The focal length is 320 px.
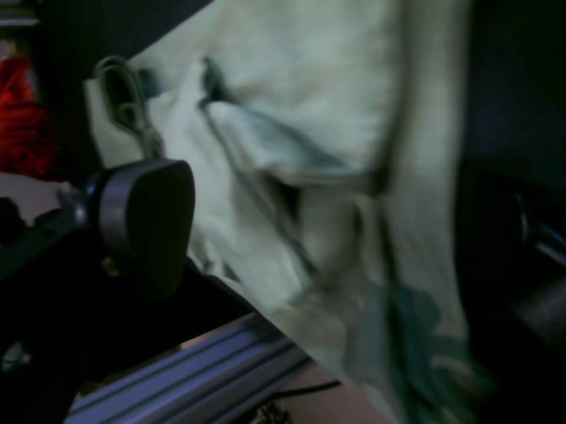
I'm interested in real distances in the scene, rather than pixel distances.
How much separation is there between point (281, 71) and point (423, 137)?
7.9cm

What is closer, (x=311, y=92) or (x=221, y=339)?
(x=311, y=92)

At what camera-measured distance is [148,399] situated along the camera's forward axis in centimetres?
30.0

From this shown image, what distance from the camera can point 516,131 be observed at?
0.09 m

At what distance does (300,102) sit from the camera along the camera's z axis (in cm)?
14.8

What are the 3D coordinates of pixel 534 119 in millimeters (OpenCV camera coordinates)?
(72, -27, 85)

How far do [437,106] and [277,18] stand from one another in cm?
9.0

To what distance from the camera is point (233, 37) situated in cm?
18.2

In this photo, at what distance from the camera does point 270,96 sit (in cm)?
16.5

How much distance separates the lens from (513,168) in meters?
0.09

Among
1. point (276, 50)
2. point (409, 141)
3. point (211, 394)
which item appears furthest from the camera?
point (211, 394)

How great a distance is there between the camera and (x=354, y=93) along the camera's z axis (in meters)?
0.12

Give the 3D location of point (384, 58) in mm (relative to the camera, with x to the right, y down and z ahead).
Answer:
(35, -52, 107)

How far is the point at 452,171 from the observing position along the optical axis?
104 millimetres

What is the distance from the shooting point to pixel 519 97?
0.284 ft

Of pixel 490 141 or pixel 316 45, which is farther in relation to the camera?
pixel 316 45

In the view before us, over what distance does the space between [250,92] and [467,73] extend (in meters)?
0.11

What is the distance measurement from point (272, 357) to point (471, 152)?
0.992 feet

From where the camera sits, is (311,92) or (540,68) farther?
(311,92)

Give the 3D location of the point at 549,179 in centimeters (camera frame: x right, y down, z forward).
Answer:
(7.7, -0.9, 8.5)

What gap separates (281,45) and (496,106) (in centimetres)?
10.0

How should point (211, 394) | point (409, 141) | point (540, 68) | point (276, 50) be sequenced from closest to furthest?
point (540, 68) < point (409, 141) < point (276, 50) < point (211, 394)

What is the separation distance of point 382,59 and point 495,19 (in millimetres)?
34
